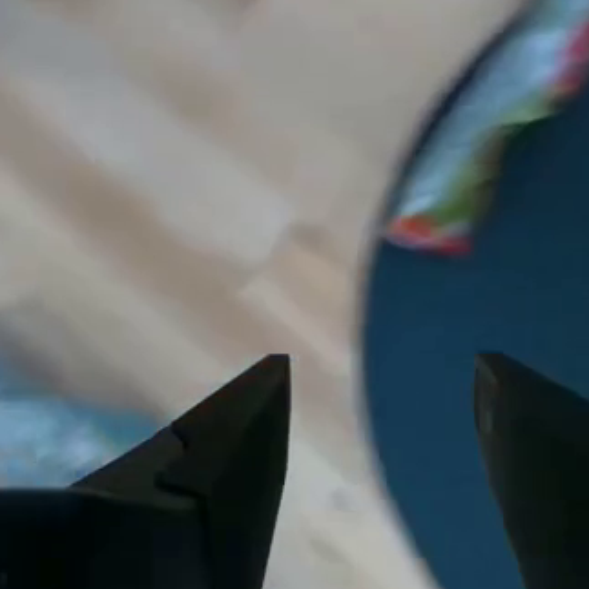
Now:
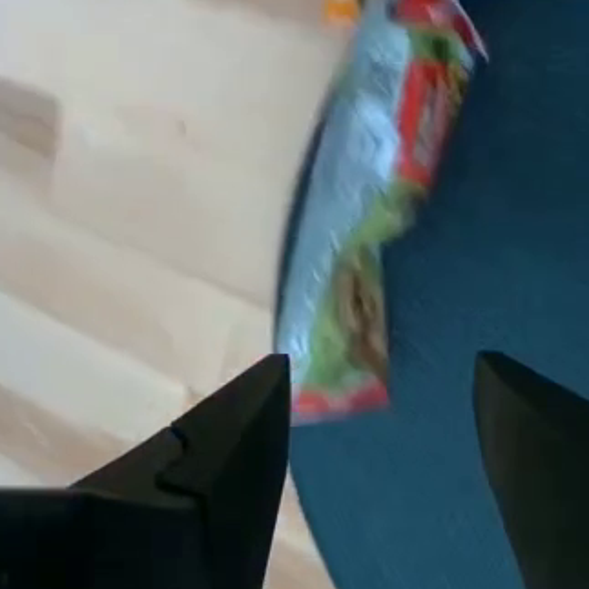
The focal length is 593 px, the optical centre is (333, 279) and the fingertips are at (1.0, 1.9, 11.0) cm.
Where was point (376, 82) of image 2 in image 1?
[555, 21]
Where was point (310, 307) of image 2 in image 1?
[454, 154]
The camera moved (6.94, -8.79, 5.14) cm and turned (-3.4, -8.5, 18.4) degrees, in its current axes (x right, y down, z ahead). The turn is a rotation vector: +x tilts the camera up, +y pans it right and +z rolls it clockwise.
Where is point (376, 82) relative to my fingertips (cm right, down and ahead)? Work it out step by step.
Match in image 1: (555, 21)
Lens distortion: small
With the camera's turn undone = (555, 21) rotated by (3.4, 8.5, -18.4) degrees = (559, -116)
Shift in y = -116 - 82 = -198 px
Pixels from centre = -116 - 279 = -395 px
Depth = (focal length × move down - pixels from centre × move ahead) / shift = (593 × (-8.79) - (-395) × 5.14) / (-198) = (-5212.47 - (-2030.3)) / (-198) = -3182.17 / (-198) = 16.1 cm
Right of the camera = (x - centre x) × depth / focal length = (376 - 333) × 16.1 / 593 = 1.2 cm
Down from the camera = (y - centre y) × depth / focal length = (82 - 279) × 16.1 / 593 = -5.3 cm
Offset = (right, down, depth) - fingertips = (1.2, -5.3, 16.1) - (1.0, 1.9, 11.0) = (0.2, -7.2, 5.1) cm
Would the fingertips close on that exact spot? no
